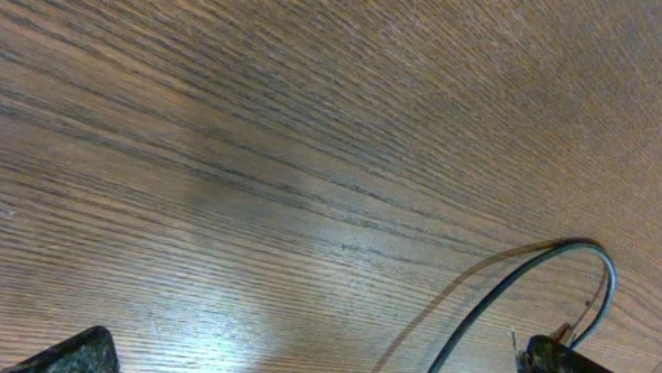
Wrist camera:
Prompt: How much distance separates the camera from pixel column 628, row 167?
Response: 0.213 meters, roughly.

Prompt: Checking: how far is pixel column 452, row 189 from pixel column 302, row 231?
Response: That's roughly 0.062 meters.

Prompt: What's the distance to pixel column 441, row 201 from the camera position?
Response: 0.164 meters from the camera.

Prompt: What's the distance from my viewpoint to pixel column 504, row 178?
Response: Pixel column 504, row 178 sits about 0.174 meters away.

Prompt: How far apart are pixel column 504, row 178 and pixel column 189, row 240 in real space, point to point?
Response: Somewhere around 0.125 meters.

